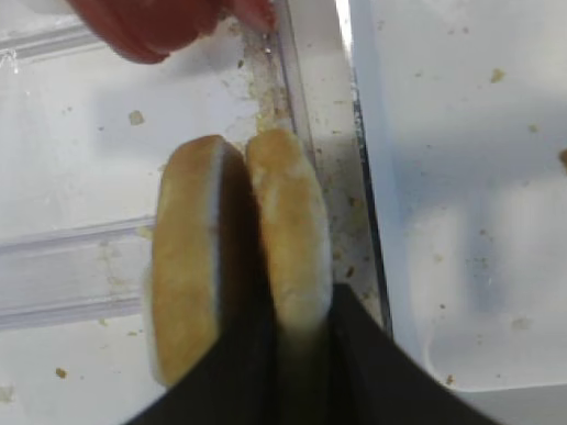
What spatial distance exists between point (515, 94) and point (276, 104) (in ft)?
0.264

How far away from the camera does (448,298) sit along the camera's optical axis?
195mm

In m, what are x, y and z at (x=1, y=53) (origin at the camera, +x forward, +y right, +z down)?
(0.198, -0.102, -0.058)

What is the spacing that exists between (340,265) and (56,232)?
110 millimetres

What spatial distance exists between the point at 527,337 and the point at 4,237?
20.1 cm

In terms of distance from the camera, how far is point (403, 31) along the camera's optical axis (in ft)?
0.577

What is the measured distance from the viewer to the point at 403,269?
195 mm

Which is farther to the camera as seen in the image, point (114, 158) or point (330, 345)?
point (114, 158)

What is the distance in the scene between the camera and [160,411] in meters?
0.071

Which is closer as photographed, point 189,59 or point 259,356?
point 259,356

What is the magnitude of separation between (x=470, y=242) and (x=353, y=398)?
129mm

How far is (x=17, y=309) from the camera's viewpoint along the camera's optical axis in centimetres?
22.2

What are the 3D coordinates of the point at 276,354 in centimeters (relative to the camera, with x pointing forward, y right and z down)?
(10.0, -0.1, 2.6)

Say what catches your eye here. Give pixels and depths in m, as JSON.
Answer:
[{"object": "tray", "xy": [518, 235], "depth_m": 0.186}]

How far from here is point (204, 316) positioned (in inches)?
4.25

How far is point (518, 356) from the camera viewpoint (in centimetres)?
19.6

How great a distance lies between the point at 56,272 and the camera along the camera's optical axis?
216 mm

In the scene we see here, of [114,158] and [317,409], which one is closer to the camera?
[317,409]
